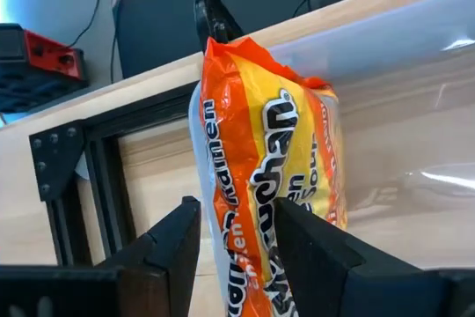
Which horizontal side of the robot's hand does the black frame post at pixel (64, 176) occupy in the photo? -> left
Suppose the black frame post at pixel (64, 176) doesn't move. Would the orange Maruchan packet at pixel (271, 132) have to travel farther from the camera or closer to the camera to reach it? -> farther
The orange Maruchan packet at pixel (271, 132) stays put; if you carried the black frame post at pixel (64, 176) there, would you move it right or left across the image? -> right
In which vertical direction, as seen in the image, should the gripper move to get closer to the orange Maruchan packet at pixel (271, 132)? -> up
